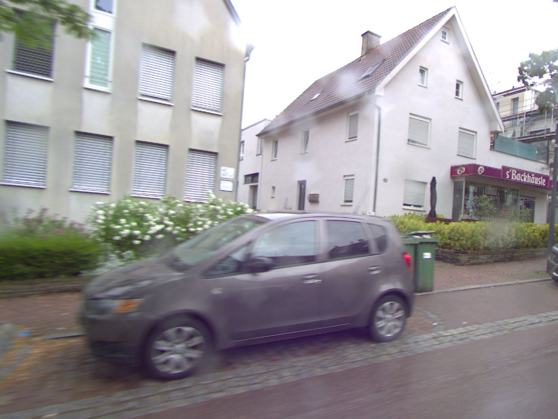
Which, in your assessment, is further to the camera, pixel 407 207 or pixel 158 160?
pixel 407 207

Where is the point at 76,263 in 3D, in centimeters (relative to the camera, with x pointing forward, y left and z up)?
(730, 363, -95)

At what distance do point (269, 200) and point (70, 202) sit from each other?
13298 mm

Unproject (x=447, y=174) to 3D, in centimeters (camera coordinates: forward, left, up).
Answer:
(1688, -770, 153)

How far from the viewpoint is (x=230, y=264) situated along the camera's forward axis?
12.8 ft

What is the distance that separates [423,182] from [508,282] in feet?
28.9

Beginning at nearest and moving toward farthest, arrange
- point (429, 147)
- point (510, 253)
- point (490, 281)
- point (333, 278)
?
point (333, 278) < point (490, 281) < point (510, 253) < point (429, 147)

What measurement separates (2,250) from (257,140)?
1986cm

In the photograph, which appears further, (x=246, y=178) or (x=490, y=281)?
(x=246, y=178)

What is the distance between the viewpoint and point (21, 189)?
1057cm

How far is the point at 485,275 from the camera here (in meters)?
8.85

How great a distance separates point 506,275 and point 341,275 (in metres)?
6.69

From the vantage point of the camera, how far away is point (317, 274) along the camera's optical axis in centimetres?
424

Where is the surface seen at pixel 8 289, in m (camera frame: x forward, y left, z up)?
(6.65, 4.36, -1.25)

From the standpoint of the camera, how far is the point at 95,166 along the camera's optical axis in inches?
449

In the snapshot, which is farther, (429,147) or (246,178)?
(246,178)

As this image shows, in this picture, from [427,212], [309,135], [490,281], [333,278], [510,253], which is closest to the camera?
[333,278]

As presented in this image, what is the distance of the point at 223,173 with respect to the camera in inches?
500

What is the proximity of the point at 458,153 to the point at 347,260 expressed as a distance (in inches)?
602

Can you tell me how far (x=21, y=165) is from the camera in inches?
422

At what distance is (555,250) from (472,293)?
2.79 metres

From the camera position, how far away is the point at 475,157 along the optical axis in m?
17.8

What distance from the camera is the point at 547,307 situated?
7901mm
